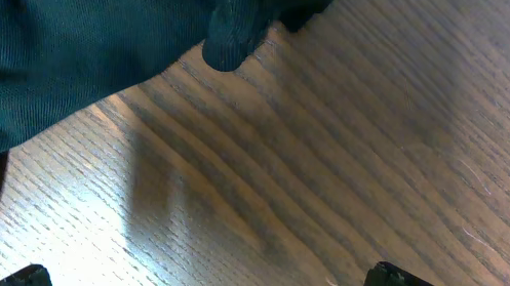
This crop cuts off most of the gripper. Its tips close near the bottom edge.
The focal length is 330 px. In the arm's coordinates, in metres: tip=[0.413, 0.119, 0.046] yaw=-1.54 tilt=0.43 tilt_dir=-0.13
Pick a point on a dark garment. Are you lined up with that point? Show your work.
Dark garment: at (7, 49)
Going straight down, the gripper lands at: (198, 234)
Offset right in the image ≈ -0.073 m
Offset up in the image ≈ 0.075 m
Image right, in the arm's axes = (cos(yaw), sin(yaw)) = (cos(-1.54), sin(-1.54)) = (0.031, -1.000)
Image up, in the arm's axes = (-sin(yaw), cos(yaw)) = (1.000, 0.031)
Move = offset right * image right + offset up * image up = -0.073 * (0.031, -1.000) + 0.075 * (1.000, 0.031) = (0.073, 0.075) m
New position = tip + move = (0.413, 0.119) + (0.073, 0.075) = (0.486, 0.194) m
Length of the move = sqrt(0.073^2 + 0.075^2) = 0.105 m
Lined up (within 0.02 m)? 0.105 >= 0.02, so no
